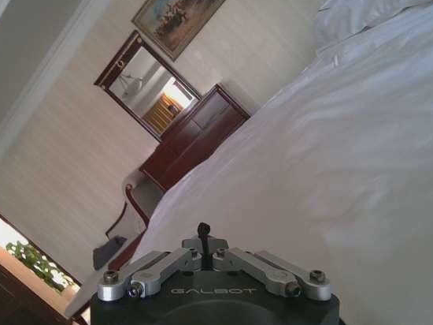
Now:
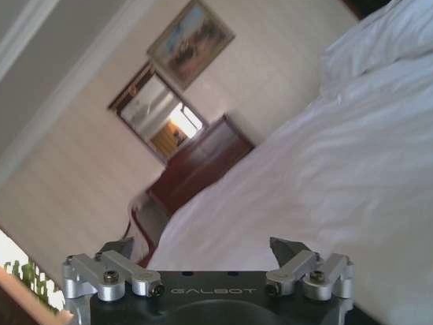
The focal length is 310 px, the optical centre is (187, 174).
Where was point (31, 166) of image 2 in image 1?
[21, 149]
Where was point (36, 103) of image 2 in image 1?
[20, 82]
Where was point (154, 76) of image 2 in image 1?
[142, 47]
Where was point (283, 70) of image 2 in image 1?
[277, 34]
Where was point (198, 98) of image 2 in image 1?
[189, 69]
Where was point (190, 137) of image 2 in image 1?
[183, 110]
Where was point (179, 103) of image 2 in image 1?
[171, 74]
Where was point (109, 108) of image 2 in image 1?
[97, 84]
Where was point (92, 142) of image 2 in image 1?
[82, 120]
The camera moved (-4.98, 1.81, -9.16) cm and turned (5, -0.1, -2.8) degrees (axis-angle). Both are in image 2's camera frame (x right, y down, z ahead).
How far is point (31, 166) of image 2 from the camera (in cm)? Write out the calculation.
In image 1: (21, 149)
Lens distortion: small
Corrected for the turn = (21, 149) rotated by (-5, 0.1, 2.8) degrees = (23, 168)
Disparity in x = 23 - 31 = -8 px, too small to triangulate
Depth by eye: about 395.9 cm
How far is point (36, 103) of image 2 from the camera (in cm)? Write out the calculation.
In image 1: (20, 82)
Lens distortion: small
Corrected for the turn = (20, 82) rotated by (-5, 0.1, 2.8) degrees = (28, 103)
Disparity in x = 28 - 36 = -8 px, too small to triangulate
Depth by eye: about 349.5 cm
